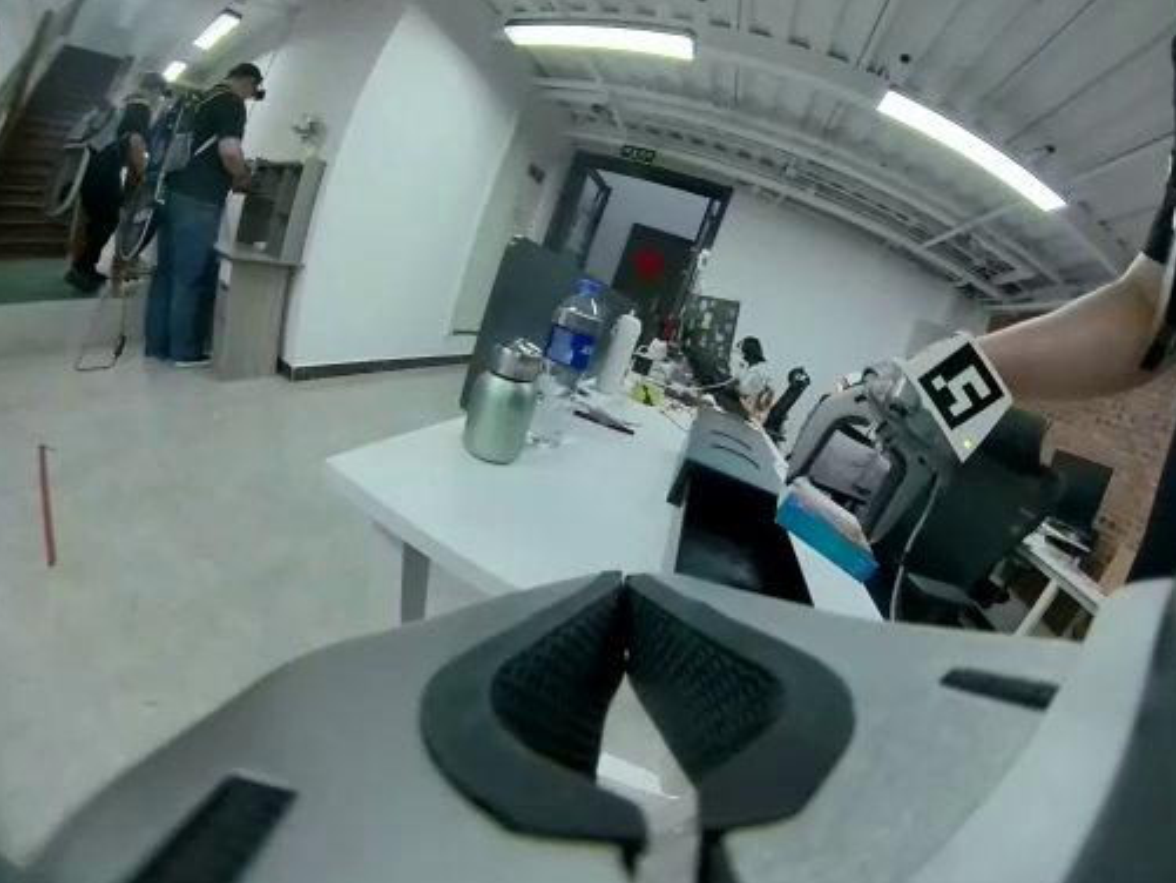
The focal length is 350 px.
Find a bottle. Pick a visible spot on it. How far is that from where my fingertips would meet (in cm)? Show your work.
Where the fingertips would meet: pixel (648, 569), depth ≈ 11.0 cm
Bottle: pixel (503, 395), depth ≈ 37.2 cm
Ahead = object depth - fingertip depth = 37.2 - 11.0 = 26.2 cm
Right of the fingertips ≈ -13.9 cm
Down from the fingertips ≈ -6.5 cm
Distance = √(ahead² + right² + down²) = √(26.2² + (-13.9)² + (-6.5)²) = 30.4 cm
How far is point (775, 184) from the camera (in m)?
2.905
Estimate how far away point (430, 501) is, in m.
0.288
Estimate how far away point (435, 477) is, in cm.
32.3
